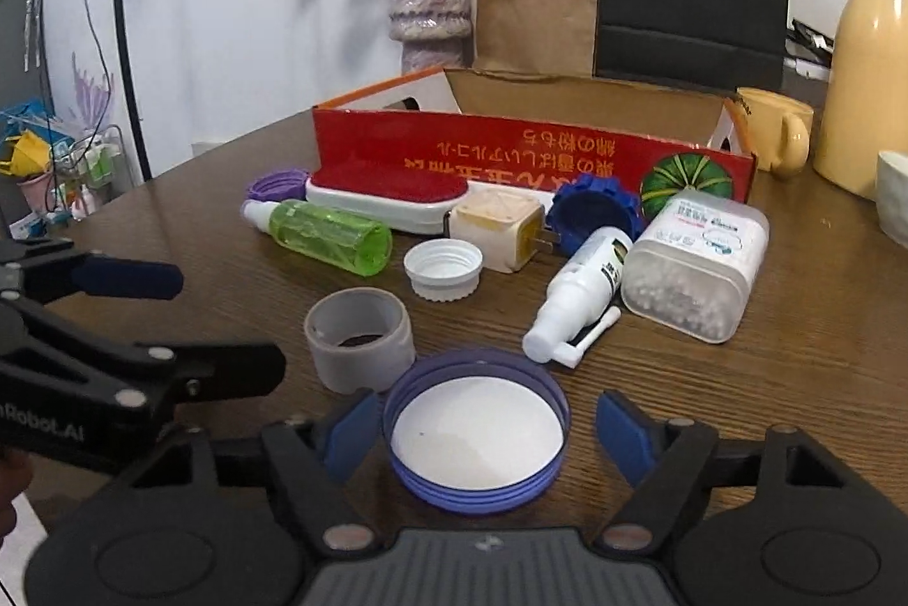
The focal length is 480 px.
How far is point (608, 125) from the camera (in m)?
0.48
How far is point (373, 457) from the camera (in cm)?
16.4
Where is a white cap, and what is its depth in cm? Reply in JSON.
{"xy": [256, 212], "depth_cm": 29.7}
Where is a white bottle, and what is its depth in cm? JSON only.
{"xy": [578, 296], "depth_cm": 20.9}
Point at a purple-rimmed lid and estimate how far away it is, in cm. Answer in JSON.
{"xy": [458, 367], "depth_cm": 18.4}
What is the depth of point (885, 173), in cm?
30.3
